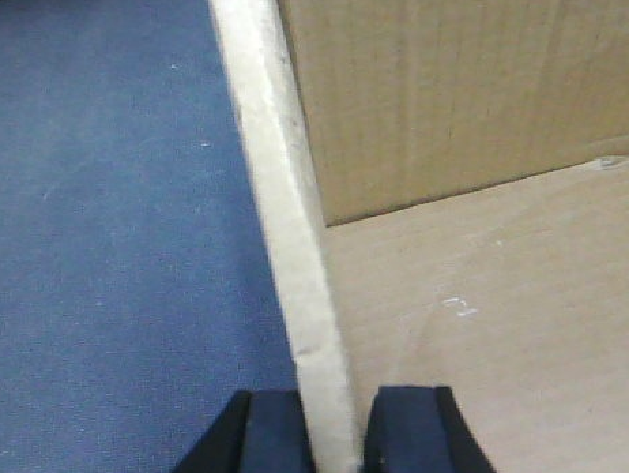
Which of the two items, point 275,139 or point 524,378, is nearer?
point 275,139

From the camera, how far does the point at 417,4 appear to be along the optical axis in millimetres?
209

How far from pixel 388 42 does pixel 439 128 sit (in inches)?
2.69

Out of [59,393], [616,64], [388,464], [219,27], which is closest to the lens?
[388,464]

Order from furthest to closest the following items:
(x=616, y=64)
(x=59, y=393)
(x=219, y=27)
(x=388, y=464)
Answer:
(x=59, y=393) > (x=616, y=64) > (x=219, y=27) > (x=388, y=464)

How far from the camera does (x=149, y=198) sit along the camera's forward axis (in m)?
0.514

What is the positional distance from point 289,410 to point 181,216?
0.412m

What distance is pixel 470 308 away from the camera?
29.8 centimetres

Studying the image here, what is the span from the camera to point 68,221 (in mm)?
512

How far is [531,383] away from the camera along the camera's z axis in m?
0.279

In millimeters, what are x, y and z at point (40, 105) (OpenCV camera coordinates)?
(-244, -116, 610)

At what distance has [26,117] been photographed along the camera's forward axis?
60.0 centimetres

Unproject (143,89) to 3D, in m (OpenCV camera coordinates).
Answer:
(-0.150, -0.130, 0.600)

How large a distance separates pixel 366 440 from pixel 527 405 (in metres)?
0.198

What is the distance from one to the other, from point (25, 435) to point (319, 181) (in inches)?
9.87

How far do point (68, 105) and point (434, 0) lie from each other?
1.540 feet

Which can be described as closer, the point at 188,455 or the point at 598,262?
the point at 188,455

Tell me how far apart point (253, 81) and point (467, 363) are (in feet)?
0.671

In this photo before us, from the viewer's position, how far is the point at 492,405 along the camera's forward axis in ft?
0.903

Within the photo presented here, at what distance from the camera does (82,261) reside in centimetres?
48.6

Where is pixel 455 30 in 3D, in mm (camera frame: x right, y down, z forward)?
(48, -70, 229)

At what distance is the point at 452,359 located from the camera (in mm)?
285

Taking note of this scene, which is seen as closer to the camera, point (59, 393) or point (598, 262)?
point (598, 262)
